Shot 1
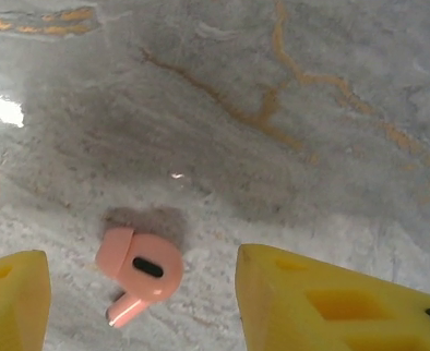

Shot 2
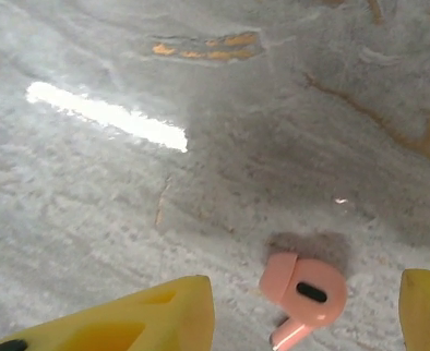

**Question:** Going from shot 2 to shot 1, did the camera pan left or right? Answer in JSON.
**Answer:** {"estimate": "right"}

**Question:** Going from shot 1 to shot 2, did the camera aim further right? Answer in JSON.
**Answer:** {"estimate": "no"}

